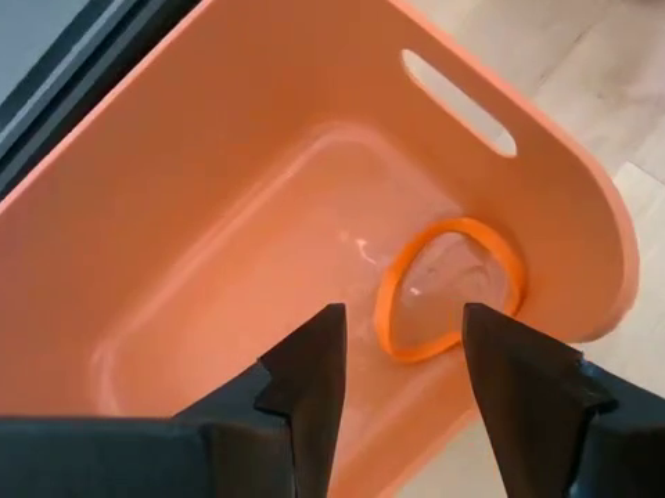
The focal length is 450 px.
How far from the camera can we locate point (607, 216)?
0.101 metres

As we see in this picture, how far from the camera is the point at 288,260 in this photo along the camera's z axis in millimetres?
199

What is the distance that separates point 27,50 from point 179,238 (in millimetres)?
158

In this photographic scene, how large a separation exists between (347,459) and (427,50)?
152mm

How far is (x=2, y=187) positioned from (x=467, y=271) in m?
0.223

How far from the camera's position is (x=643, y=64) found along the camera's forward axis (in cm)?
17.8

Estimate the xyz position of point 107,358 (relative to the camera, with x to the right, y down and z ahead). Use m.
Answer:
(-0.102, 0.050, 0.210)

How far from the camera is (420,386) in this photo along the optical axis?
6.98 inches

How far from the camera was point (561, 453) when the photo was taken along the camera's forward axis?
6.2cm

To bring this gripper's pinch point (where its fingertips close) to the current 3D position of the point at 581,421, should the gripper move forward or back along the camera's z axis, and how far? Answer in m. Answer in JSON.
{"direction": "back", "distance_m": 0.052}

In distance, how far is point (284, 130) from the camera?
19.5 centimetres

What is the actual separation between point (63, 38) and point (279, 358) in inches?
9.43

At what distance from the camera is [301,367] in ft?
0.240

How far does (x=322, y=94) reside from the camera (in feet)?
0.605

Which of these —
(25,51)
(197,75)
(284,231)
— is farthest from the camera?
(25,51)

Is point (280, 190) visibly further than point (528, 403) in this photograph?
Yes

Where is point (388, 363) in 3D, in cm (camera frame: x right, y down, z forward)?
(2.3, 4.7, 18.2)

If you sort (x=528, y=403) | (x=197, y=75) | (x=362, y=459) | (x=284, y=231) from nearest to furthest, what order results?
(x=528, y=403) → (x=197, y=75) → (x=362, y=459) → (x=284, y=231)

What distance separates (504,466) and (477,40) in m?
0.181

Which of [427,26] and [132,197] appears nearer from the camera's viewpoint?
[427,26]

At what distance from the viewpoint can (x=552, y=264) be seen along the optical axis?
13.8cm

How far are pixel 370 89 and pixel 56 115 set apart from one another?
0.521 ft

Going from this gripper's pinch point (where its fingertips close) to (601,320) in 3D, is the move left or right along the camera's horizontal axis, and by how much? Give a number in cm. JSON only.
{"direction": "right", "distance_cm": 4.5}

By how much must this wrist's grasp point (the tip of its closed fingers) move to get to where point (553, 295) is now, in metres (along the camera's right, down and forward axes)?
(0.052, -0.005, 0.028)

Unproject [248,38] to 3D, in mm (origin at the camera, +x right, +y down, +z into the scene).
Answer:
(-27, -69, 149)

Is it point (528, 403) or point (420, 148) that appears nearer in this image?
point (528, 403)

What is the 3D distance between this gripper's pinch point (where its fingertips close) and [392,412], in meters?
0.083
